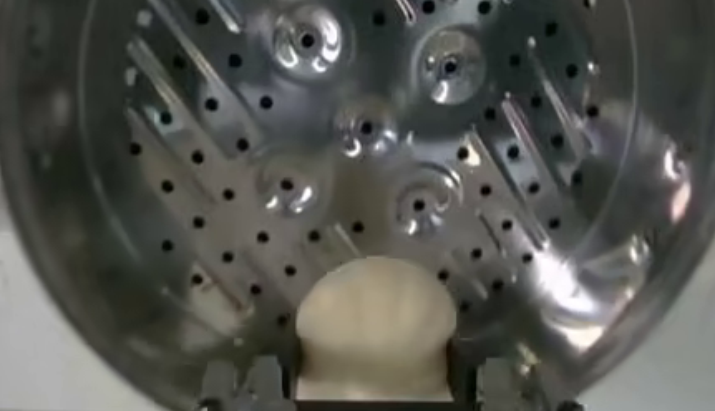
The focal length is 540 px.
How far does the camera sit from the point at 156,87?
0.887ft

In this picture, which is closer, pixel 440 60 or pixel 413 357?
pixel 413 357

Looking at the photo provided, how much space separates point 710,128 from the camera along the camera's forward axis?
0.767 feet

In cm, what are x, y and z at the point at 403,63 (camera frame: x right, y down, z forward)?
(2.3, -7.0, 27.3)

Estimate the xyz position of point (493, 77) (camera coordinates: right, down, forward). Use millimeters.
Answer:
(69, -65, 277)

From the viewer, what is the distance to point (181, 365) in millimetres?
247

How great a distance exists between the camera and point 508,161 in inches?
11.44

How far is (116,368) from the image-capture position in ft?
0.743

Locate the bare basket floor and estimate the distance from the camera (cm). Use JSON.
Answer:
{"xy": [357, 130], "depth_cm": 28.0}

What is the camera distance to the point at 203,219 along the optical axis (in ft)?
0.969

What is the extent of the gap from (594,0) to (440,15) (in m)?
0.076

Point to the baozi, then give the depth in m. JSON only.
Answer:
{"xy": [372, 328], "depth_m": 0.224}

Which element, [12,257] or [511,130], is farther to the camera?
[12,257]

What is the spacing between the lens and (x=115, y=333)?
8.95 inches

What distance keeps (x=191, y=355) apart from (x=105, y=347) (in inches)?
1.74

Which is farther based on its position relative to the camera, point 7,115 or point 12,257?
point 12,257

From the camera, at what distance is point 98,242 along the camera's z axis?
25.8 centimetres

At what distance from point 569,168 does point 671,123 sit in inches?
2.06

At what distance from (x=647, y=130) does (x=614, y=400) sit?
366 millimetres
